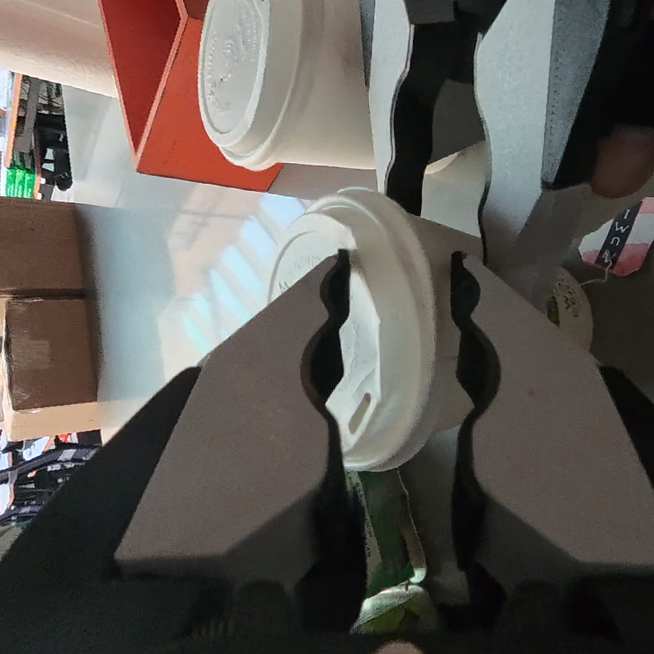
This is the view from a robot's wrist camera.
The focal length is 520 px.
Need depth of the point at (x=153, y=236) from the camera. Close to 711 mm.
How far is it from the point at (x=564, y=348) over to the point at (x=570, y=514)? It's about 36 mm.
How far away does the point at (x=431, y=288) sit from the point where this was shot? 136 mm or so.
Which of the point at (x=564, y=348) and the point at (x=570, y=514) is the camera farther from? Probably the point at (x=564, y=348).
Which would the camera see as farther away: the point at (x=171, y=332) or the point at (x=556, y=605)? The point at (x=171, y=332) is the more distant one.
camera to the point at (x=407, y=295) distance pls The point at (x=407, y=295) sits about 138 mm away.
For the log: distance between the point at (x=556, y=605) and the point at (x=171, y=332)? About 640 mm, straight-line.
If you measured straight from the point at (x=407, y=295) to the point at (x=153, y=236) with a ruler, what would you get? ~629 mm
